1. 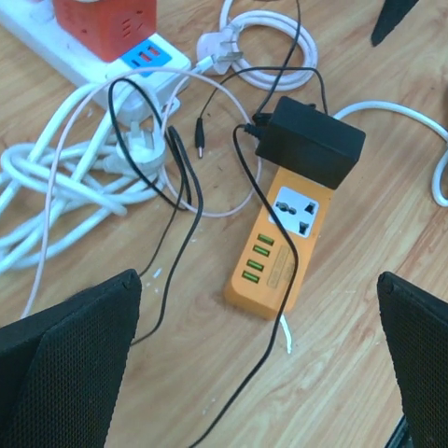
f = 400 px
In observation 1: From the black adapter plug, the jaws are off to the left as seen in the photo.
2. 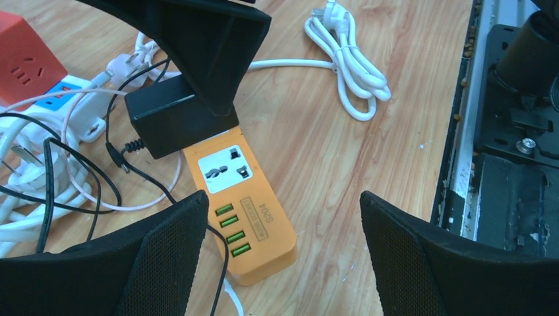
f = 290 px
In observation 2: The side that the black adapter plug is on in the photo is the left.
